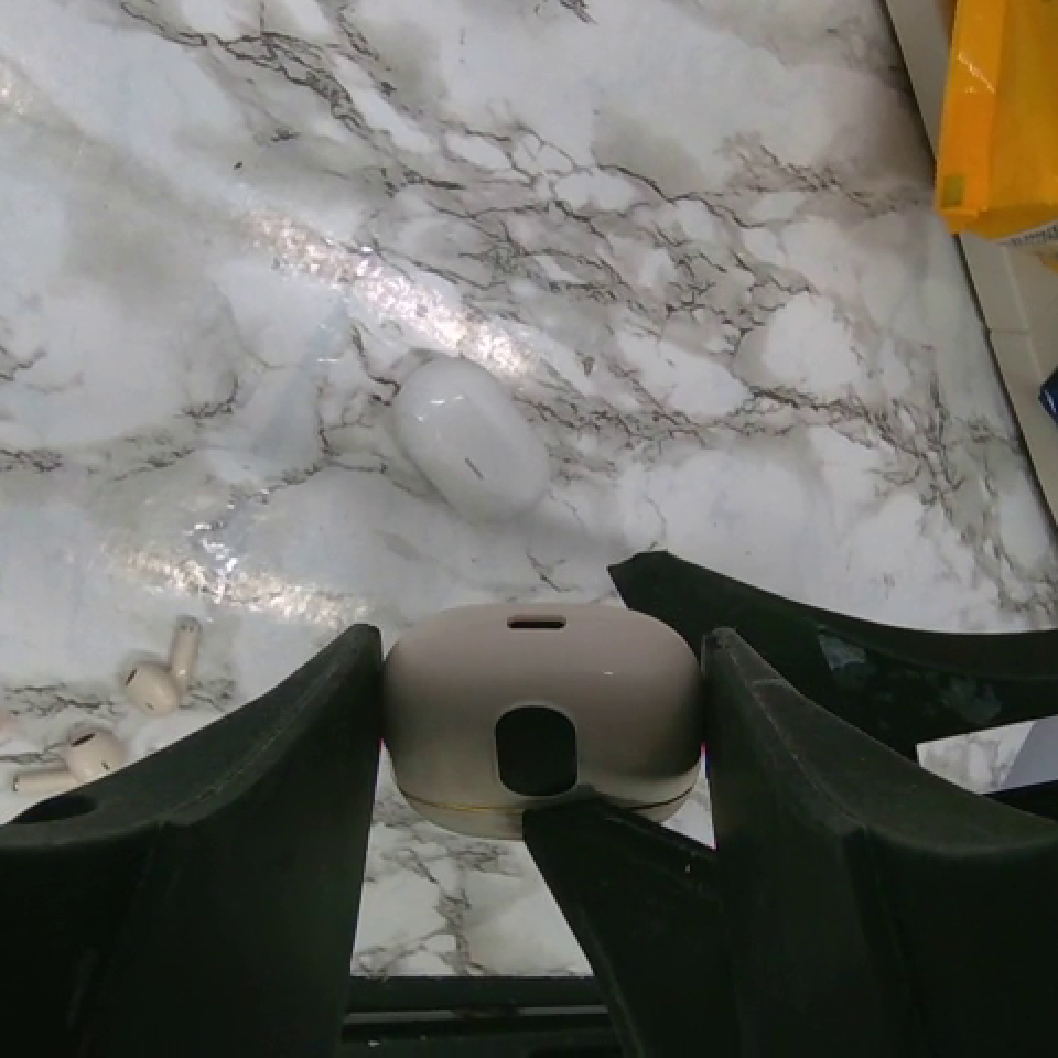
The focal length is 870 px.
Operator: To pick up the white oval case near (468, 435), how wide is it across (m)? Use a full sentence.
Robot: Edge to edge, the white oval case near (468, 435) spans 0.039 metres.
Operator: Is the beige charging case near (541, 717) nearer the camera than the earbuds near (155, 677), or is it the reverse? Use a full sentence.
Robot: When the beige charging case near (541, 717) and the earbuds near (155, 677) are compared by distance to the camera, the closer is the beige charging case.
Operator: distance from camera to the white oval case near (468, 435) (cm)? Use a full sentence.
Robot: From the viewpoint of this photo, the white oval case near (468, 435) is 29.1 centimetres away.
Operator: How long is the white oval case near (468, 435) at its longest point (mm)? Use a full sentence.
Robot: The estimated length of the white oval case near (468, 435) is 65 millimetres.
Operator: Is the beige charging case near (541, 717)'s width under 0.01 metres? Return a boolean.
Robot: False
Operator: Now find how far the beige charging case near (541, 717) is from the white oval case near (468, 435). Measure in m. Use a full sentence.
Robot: The real-world distance between the white oval case near (468, 435) and the beige charging case near (541, 717) is approximately 0.175 metres.
